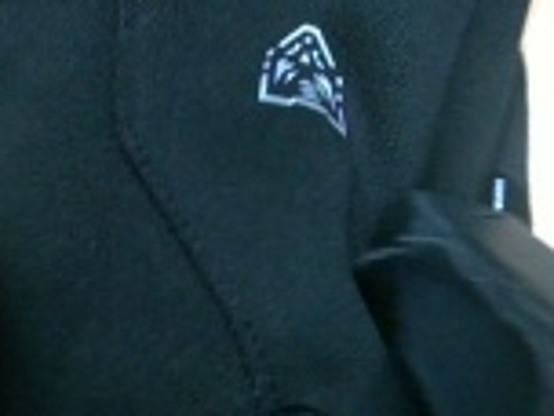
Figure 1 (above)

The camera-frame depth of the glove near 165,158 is 0.097 meters.
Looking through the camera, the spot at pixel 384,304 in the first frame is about 0.099 meters away.
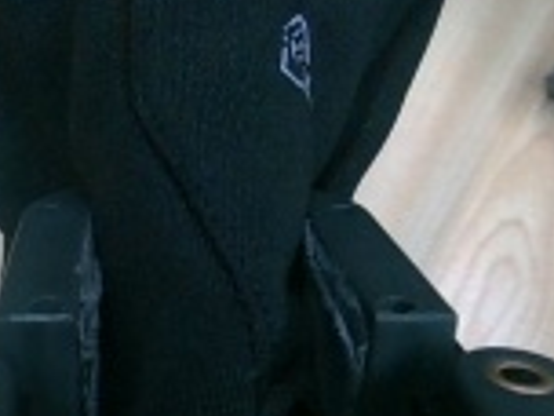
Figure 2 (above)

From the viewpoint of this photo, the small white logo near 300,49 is 0.103 meters away.
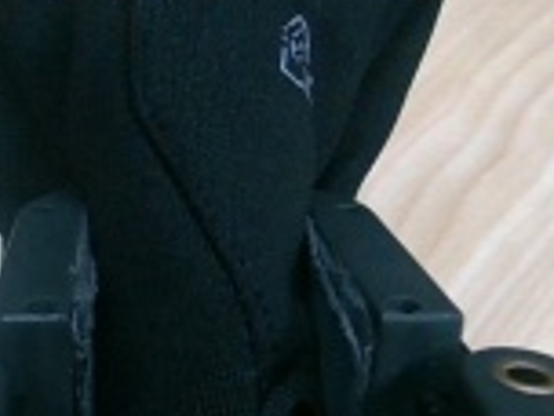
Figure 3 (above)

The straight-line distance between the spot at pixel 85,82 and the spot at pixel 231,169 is 0.022 meters.
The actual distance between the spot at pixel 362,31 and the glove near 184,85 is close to 0.030 meters.
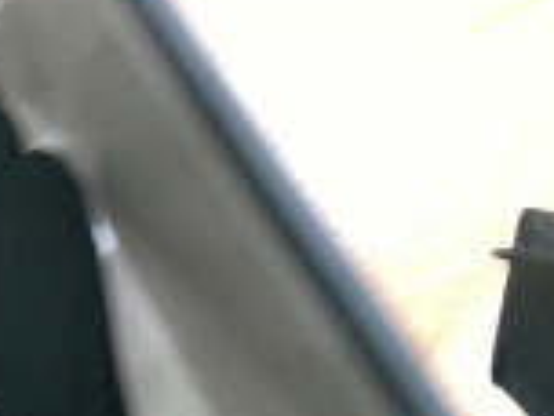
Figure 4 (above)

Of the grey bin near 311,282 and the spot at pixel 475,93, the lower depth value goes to the grey bin near 311,282.
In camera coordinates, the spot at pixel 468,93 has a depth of 0.274 meters.
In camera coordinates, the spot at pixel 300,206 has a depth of 0.129 meters.
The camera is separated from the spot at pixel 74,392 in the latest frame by 0.189 meters.
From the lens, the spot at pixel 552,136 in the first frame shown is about 0.125 meters away.
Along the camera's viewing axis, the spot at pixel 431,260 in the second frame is 0.239 meters out.
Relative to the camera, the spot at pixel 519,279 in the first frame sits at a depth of 0.084 meters.
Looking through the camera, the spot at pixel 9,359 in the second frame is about 0.077 meters away.
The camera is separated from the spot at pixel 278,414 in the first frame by 0.091 meters.
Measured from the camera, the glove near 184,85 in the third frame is 0.099 meters away.
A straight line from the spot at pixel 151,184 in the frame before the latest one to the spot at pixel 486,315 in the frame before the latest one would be 0.225 meters long.
